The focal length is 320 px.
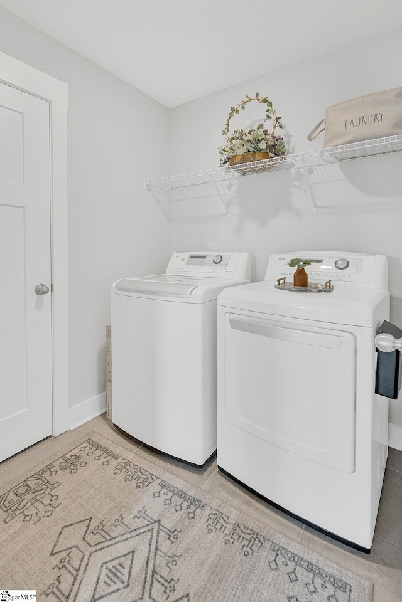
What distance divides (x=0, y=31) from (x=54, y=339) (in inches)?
63.1

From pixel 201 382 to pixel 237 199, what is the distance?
1383mm

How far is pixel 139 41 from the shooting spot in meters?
1.85

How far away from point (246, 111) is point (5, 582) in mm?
2704

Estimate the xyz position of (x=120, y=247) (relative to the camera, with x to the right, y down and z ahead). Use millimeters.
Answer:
(-572, -381, 2287)

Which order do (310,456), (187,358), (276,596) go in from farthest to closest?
1. (187,358)
2. (310,456)
3. (276,596)

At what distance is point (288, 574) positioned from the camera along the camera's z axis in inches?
43.9

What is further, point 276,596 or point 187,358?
point 187,358

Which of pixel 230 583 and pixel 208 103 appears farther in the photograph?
pixel 208 103

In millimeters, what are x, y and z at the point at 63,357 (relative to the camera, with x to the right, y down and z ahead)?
(-841, 347, 1968)

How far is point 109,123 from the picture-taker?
2.15 meters

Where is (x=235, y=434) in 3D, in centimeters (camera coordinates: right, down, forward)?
(16, 63, 151)

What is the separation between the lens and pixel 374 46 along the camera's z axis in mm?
1771

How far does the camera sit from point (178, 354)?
5.32 feet

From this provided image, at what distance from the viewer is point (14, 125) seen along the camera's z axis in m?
1.65

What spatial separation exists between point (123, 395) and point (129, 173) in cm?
153

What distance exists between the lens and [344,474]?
3.88 ft

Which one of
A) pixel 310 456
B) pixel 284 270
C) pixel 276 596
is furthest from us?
pixel 284 270

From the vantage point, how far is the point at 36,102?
173 cm

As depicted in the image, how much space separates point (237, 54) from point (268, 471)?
7.55ft

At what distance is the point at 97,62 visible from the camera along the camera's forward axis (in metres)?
2.03

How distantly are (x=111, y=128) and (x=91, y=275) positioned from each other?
100cm

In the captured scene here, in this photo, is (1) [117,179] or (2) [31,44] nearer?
(2) [31,44]
